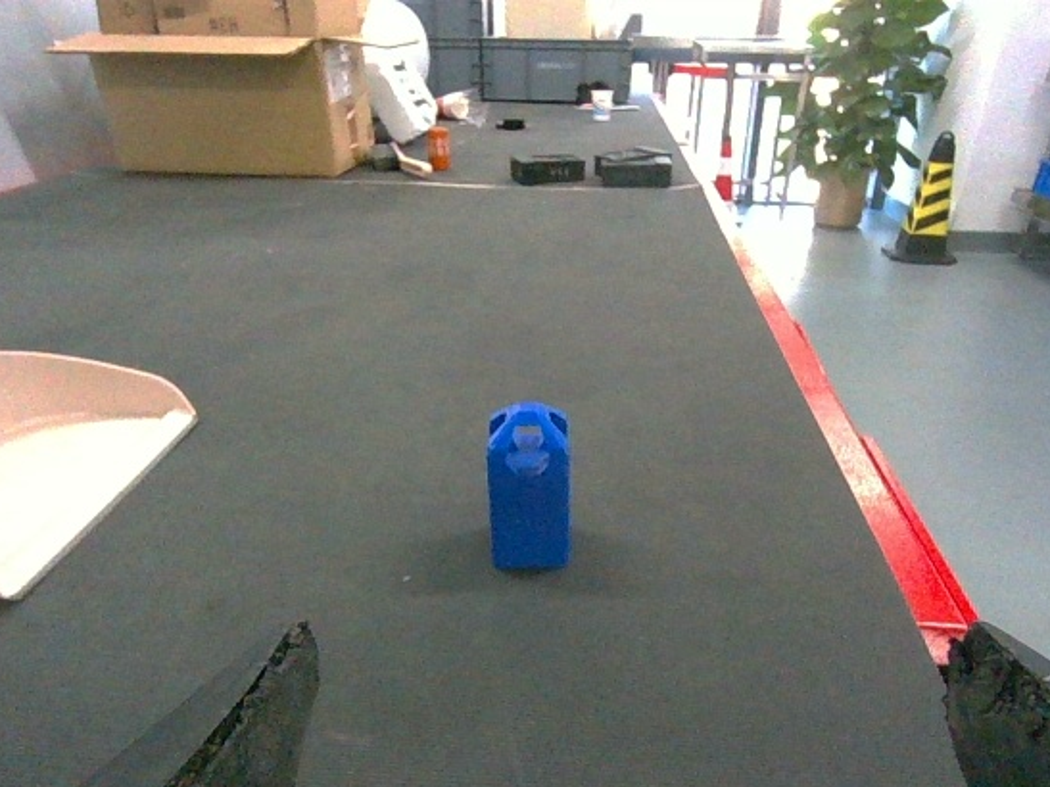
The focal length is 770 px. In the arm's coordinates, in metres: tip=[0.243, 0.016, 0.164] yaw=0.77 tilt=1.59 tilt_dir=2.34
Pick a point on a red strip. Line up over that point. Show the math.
Red strip: at (941, 609)
Spot straight below the gripper: below the image
Offset right in the image ≈ 0.202 m
Offset up in the image ≈ 0.266 m
Image right, in the arm's axes = (cos(yaw), sin(yaw)) = (cos(0.77), sin(0.77)) = (0.718, 0.696)
Image up, in the arm's axes = (-sin(yaw), cos(yaw)) = (-0.696, 0.718)
Move = offset right × image right + offset up × image up = 0.202 × (0.718, 0.696) + 0.266 × (-0.696, 0.718) = (-0.040, 0.332) m
Target = tip + move = (0.243, 0.016) + (-0.040, 0.332) = (0.203, 0.348) m
Length of the move = √((-0.040)² + 0.332²) = 0.334 m
Lined up to begin with (within 0.02 m)? 0.334 ≥ 0.02, so no
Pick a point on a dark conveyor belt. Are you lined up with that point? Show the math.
Dark conveyor belt: at (686, 724)
Spot straight below the gripper: below the image
Offset right in the image ≈ 0.047 m
Offset up in the image ≈ 0.178 m
Image right, in the arm's axes = (cos(yaw), sin(yaw)) = (cos(0.77), sin(0.77)) = (0.718, 0.696)
Image up, in the arm's axes = (-sin(yaw), cos(yaw)) = (-0.696, 0.718)
Move = offset right × image right + offset up × image up = 0.047 × (0.718, 0.696) + 0.178 × (-0.696, 0.718) = (-0.090, 0.161) m
Target = tip + move = (0.243, 0.016) + (-0.090, 0.161) = (0.153, 0.177) m
Length of the move = √((-0.090)² + 0.161²) = 0.184 m
Lined up (within 0.02 m)? 0.184 ≥ 0.02, so no
